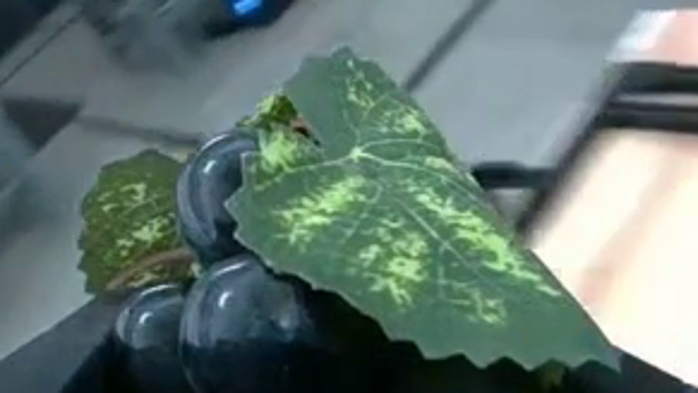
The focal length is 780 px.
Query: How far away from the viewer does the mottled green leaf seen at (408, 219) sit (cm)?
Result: I'd estimate 8.8 cm.
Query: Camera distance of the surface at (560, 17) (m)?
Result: About 2.619 m from the camera.
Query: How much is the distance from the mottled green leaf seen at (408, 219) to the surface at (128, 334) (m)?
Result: 0.035 m
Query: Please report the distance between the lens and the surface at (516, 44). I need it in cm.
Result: Close to 263.0 cm.
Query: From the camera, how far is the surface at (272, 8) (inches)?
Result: I'd estimate 146.7 in.
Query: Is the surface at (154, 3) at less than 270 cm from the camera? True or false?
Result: False
